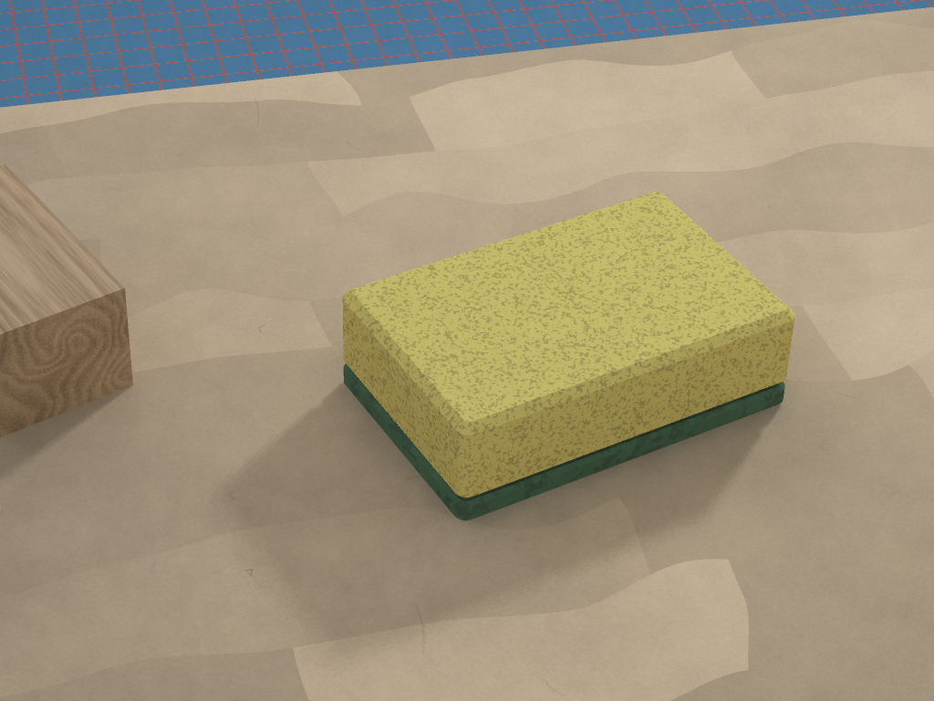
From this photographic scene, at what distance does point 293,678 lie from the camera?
19.19 inches

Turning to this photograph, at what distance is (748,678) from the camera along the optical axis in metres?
0.491

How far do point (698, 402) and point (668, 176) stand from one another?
0.111 m

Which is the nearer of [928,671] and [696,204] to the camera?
[928,671]

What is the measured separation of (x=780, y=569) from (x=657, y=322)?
0.213 ft

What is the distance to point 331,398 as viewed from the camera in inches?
22.04

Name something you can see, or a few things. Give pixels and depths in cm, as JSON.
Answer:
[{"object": "sponge", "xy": [563, 352], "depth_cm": 53.0}]

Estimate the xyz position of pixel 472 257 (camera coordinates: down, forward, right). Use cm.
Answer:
(-2.2, 55.8, 0.1)

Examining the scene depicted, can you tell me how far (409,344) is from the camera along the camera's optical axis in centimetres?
53.1

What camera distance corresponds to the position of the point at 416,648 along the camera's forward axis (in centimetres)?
49.5

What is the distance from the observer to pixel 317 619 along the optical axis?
1.645ft

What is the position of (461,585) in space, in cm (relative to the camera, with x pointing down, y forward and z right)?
(5.2, 51.1, -0.1)

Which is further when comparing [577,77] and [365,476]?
[577,77]

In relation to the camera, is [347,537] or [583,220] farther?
[583,220]

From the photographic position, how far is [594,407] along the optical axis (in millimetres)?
526

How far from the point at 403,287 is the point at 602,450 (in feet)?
0.199

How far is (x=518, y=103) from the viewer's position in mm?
665

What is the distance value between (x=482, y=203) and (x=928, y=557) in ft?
0.551
